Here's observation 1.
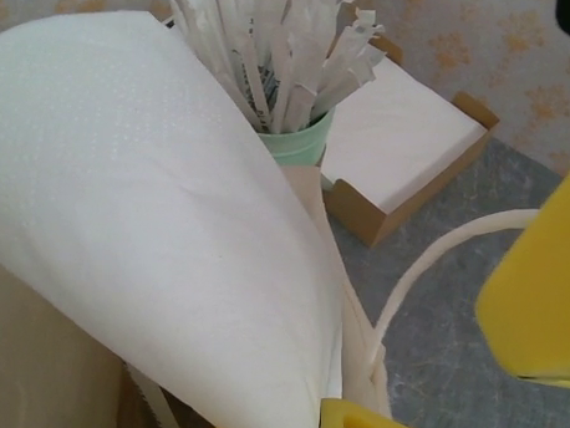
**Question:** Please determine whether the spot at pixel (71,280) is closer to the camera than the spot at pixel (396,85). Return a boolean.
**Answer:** True

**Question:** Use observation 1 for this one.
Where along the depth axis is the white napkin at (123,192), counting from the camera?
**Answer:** Approximately 3.0 inches.

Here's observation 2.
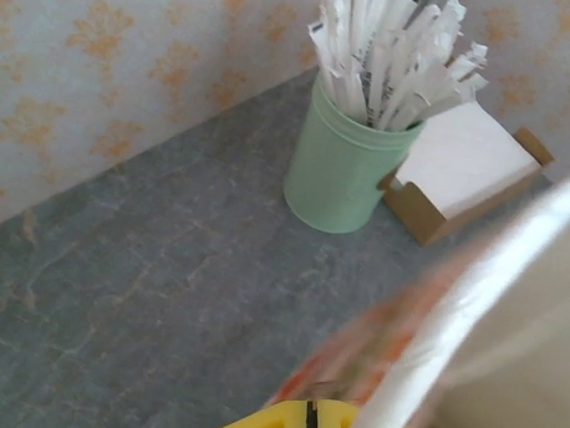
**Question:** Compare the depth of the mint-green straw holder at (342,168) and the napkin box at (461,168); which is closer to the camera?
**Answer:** It's the mint-green straw holder.

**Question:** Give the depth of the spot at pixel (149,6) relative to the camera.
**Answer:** Approximately 16.6 inches.

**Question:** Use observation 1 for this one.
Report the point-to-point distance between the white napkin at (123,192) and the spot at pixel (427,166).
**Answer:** About 17.7 inches.

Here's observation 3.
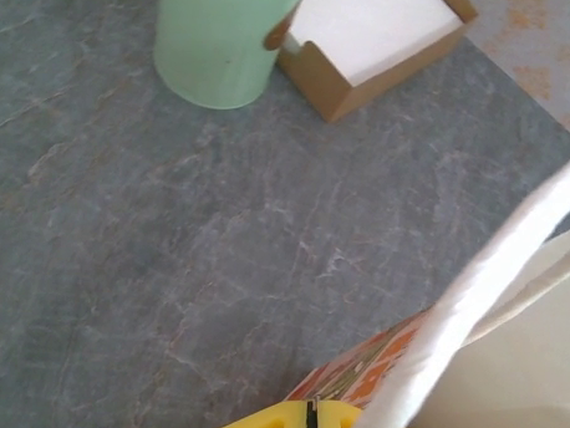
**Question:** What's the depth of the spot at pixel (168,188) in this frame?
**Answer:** 15.8 inches.

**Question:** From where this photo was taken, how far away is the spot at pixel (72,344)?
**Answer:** 13.2 inches, roughly.

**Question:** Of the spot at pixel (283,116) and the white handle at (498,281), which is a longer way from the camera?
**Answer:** The spot at pixel (283,116) sits farther back.

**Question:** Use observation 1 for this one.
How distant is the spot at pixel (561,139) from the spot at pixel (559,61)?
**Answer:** Around 4.2 inches.

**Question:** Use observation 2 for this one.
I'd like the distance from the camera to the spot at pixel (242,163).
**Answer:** I'd say 22.2 inches.

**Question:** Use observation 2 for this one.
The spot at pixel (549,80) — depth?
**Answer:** I'd say 26.0 inches.

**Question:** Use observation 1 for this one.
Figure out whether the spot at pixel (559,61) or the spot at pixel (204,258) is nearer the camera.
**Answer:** It's the spot at pixel (204,258).

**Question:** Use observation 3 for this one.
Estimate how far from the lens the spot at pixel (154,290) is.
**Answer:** Roughly 14.4 inches from the viewpoint.

